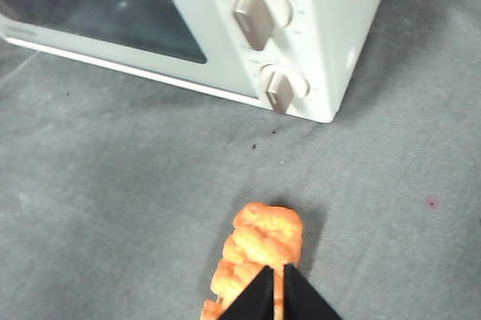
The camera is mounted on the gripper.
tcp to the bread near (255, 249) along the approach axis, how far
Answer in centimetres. I'd say 15.8 centimetres.
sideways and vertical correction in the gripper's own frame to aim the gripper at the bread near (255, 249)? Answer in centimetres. It's 1.6 centimetres left and 8.5 centimetres down.
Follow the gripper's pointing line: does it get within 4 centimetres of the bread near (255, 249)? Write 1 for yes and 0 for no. 0
